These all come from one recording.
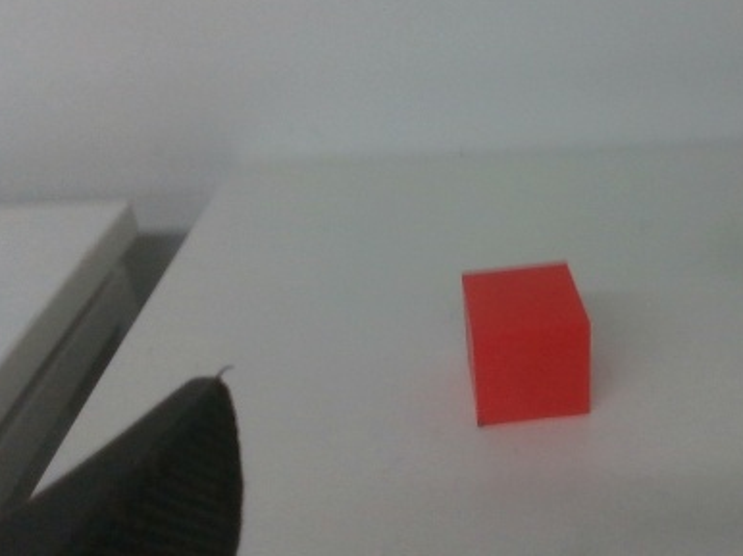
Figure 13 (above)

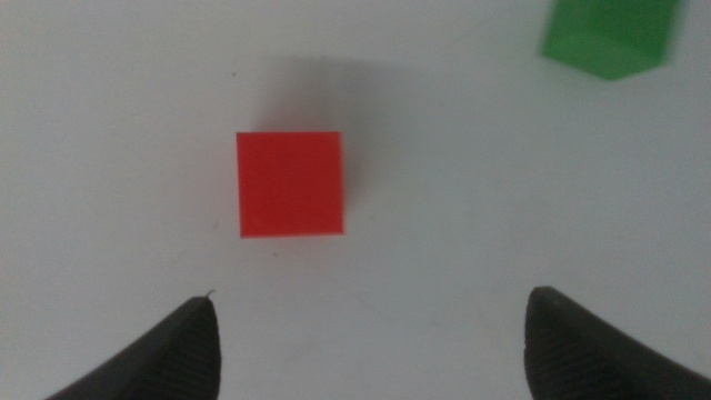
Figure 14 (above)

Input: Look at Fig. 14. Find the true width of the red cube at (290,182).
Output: approximately 5.0 centimeters
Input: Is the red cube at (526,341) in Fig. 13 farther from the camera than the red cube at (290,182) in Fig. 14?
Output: yes
